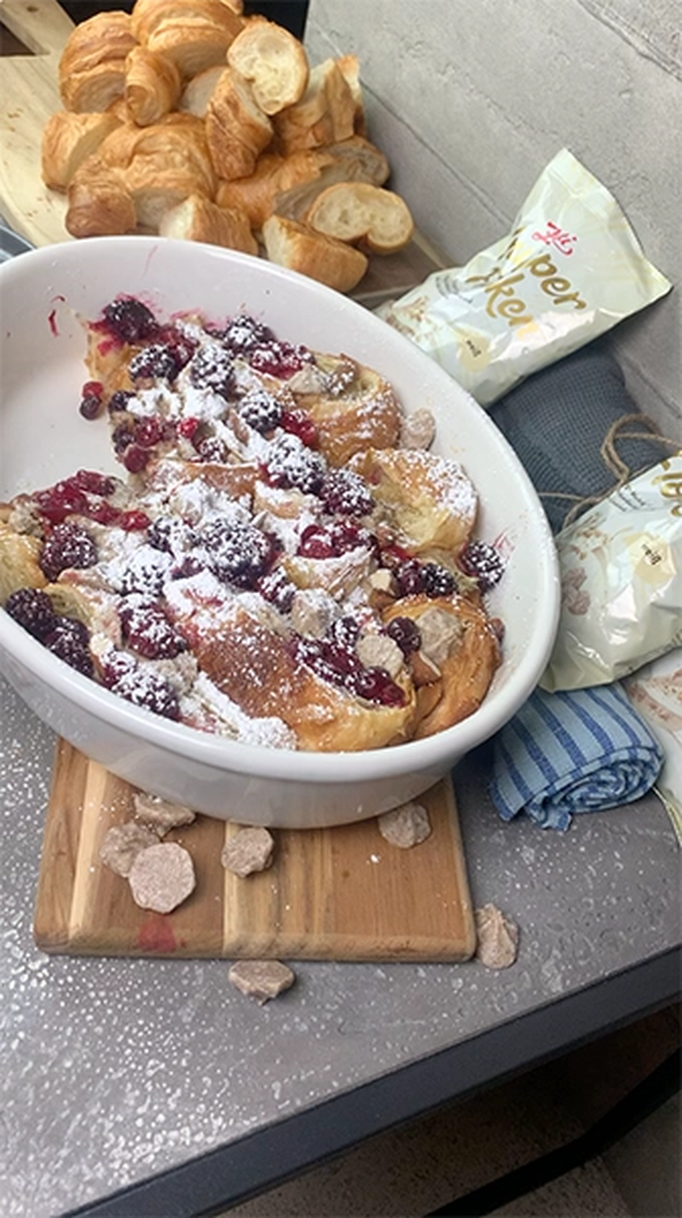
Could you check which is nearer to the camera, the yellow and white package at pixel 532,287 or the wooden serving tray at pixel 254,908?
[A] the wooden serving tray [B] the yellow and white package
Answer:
A
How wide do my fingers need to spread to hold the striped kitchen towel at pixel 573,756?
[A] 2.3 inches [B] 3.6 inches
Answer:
B
